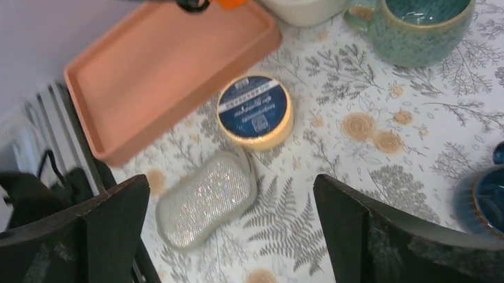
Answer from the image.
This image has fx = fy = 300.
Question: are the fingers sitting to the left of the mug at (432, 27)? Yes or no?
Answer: Yes.

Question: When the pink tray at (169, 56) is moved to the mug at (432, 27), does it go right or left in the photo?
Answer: Right.

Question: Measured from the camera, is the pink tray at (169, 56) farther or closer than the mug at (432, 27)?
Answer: Farther.

